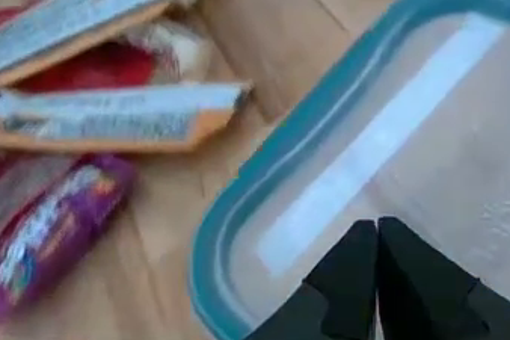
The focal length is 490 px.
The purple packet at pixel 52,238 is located 15.0 centimetres from the end effector's fingertips.
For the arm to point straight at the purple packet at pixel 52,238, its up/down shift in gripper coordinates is 4.3 centimetres down.
